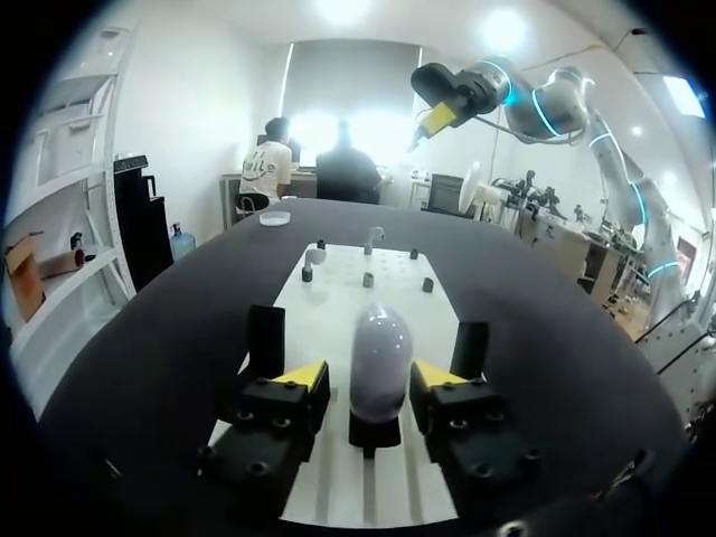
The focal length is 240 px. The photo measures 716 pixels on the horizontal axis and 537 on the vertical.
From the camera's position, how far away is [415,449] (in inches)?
3.55

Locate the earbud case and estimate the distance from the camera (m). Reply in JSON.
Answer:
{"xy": [378, 346], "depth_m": 0.083}

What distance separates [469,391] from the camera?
7.4 cm

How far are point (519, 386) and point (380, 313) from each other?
0.431 ft

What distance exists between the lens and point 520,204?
1.806 meters

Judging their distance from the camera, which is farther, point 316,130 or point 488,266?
point 316,130

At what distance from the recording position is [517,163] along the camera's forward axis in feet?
7.583

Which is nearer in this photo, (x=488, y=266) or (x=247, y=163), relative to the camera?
(x=488, y=266)

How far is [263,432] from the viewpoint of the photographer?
56 mm

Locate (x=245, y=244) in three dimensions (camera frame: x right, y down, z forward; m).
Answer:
(-0.182, -0.043, 0.313)

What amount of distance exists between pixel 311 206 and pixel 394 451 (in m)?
0.564

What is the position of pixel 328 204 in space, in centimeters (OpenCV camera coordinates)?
(-10.9, -18.7, 60.9)

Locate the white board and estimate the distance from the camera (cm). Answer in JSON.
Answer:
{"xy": [393, 293], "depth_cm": 22.2}

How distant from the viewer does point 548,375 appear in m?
0.138

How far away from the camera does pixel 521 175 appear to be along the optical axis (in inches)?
92.78

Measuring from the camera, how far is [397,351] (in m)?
0.083

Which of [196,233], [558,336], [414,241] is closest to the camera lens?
[558,336]

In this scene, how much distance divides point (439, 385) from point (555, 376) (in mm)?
146

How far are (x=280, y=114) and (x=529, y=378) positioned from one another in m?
3.146
